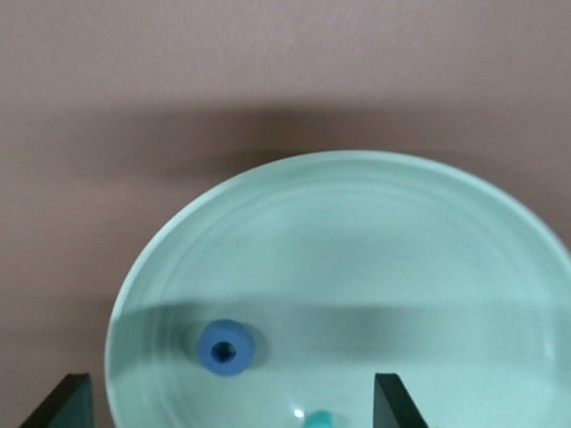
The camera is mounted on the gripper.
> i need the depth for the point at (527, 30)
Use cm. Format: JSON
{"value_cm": 17.6}
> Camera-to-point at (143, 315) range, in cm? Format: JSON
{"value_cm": 19.2}
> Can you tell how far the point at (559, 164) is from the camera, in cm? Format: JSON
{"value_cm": 19.1}
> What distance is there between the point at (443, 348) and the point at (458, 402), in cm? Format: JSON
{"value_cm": 2.8}
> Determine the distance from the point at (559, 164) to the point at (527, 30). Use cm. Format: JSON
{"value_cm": 5.4}
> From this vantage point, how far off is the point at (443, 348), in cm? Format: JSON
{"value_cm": 21.0}
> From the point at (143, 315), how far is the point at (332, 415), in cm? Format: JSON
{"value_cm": 9.8}
